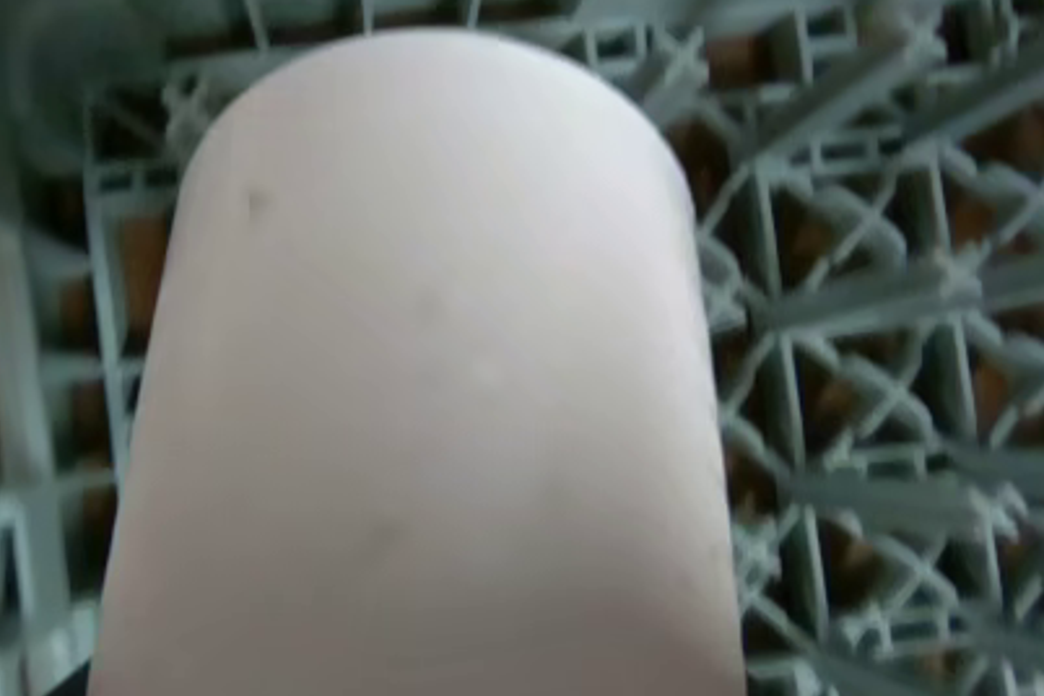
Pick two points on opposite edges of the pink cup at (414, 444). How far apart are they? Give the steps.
Real span ≈ 6.3 cm
Opposite edges: (133, 444), (718, 444)
Apparent span = 718 − 133 = 585 px
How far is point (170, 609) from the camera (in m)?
0.078
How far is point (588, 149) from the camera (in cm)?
9.4
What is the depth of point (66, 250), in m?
0.249
